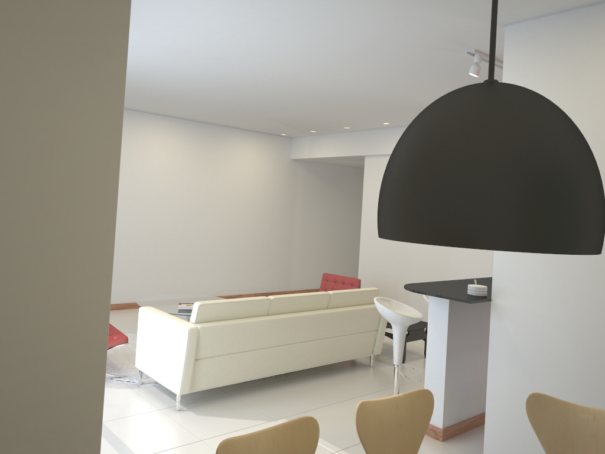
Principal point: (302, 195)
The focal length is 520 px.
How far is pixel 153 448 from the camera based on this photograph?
147 inches

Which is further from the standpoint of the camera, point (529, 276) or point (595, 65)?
point (529, 276)

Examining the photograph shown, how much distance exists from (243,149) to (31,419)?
25.8 ft

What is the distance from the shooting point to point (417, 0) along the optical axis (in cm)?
346

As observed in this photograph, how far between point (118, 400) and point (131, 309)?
13.0 feet

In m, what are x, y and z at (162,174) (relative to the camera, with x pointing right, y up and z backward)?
(-2.34, 0.37, -8.74)

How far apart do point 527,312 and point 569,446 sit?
107 centimetres

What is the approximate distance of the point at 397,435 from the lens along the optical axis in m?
2.54

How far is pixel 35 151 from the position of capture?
6.97 feet

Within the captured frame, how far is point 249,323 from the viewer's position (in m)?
4.71

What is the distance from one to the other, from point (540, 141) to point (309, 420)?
1550mm

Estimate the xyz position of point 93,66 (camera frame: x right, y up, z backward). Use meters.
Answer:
(-0.91, 0.56, -2.27)

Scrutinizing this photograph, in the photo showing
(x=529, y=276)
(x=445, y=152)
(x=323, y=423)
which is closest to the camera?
(x=445, y=152)

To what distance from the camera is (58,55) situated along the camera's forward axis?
7.13 ft

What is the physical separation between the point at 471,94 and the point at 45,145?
1693mm

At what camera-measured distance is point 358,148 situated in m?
9.18

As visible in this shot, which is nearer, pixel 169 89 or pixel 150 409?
pixel 150 409

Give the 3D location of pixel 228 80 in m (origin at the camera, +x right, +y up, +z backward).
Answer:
(-0.84, 1.33, -6.00)

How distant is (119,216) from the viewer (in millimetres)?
8276

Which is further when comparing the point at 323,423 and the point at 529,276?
the point at 323,423

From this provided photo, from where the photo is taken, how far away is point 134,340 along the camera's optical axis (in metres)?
6.53

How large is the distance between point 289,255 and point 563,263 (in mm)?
7495

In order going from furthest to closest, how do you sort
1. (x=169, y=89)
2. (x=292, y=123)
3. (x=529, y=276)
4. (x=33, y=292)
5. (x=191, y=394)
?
(x=292, y=123) > (x=169, y=89) > (x=191, y=394) > (x=529, y=276) > (x=33, y=292)
